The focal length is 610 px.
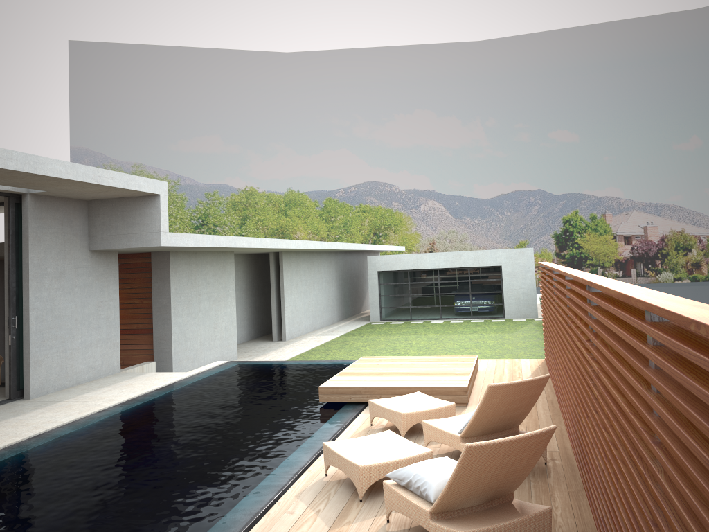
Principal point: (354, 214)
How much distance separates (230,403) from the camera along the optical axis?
8679 millimetres

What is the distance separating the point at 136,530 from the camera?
4.59 m

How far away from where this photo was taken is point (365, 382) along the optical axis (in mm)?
8458

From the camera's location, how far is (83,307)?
11.0m

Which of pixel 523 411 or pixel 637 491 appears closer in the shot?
pixel 637 491

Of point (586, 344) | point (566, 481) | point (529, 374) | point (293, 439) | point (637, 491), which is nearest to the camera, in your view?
point (637, 491)

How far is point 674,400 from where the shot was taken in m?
1.83

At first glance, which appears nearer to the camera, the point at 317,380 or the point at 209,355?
the point at 317,380

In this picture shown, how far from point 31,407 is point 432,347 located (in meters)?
10.9

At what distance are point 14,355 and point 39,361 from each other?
1.27 feet

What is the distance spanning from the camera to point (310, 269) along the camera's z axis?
23.3 metres

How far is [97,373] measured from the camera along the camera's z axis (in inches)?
441

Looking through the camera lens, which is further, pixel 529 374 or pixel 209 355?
pixel 209 355

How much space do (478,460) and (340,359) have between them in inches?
495

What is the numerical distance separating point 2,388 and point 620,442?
10742 mm

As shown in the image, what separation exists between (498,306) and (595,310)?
21756 mm

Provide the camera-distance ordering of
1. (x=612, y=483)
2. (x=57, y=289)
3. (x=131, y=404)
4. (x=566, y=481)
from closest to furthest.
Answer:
(x=612, y=483)
(x=566, y=481)
(x=131, y=404)
(x=57, y=289)

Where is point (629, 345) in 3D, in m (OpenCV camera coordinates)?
(1.26, 0.60, 2.81)

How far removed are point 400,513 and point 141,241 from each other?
7730mm

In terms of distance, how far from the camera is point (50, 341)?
10.1m

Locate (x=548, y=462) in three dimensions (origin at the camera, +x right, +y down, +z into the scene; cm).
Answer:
(177, 227, 561)

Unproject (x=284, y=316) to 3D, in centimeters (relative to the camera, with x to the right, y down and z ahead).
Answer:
(-233, 340, 2046)

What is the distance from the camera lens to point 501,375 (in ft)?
31.7
